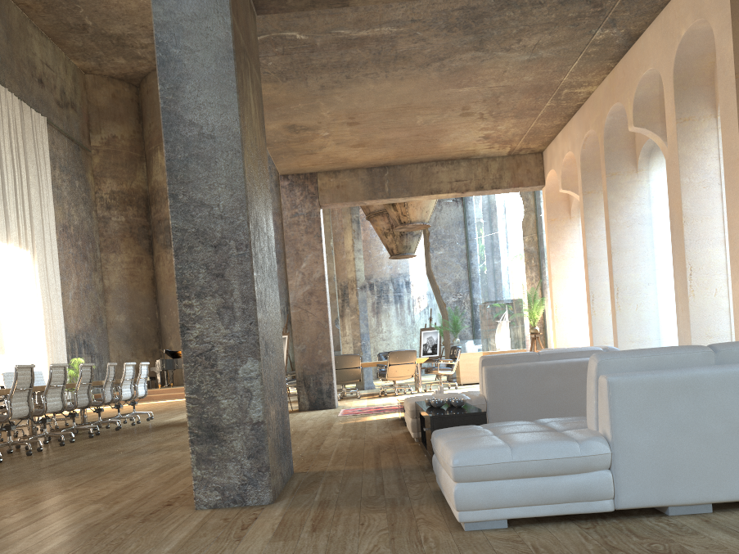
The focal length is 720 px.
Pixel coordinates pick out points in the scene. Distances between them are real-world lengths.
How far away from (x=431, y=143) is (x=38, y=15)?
16385 millimetres

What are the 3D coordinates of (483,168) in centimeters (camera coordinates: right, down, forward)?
(183, -171, 1198)

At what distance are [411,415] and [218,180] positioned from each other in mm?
3014

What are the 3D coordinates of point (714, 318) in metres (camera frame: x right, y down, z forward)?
(3.25, 0.40, 6.87)

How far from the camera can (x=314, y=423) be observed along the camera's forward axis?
9.04m

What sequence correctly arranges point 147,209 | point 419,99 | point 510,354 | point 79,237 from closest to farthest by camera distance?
point 510,354
point 419,99
point 79,237
point 147,209

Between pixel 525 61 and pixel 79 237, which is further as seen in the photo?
pixel 79 237

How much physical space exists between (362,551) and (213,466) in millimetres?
1430

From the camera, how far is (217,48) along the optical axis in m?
4.20

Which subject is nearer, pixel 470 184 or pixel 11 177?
pixel 470 184

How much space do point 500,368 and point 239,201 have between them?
10.3 feet

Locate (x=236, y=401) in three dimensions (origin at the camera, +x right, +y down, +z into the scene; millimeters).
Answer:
(-746, 696, 3976)

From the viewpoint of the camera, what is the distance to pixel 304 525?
332 cm

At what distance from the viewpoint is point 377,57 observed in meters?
7.78

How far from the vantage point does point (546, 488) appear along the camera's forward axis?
9.79 feet

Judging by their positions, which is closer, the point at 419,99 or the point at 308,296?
the point at 419,99

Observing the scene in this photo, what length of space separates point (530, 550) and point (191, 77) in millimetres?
3090

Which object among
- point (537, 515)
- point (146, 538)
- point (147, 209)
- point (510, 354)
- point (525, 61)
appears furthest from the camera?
point (147, 209)

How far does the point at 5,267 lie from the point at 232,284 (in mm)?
16607

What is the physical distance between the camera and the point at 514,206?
1638 inches

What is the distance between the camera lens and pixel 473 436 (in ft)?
11.0

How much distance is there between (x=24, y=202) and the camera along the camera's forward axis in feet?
65.1

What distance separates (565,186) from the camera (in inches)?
434
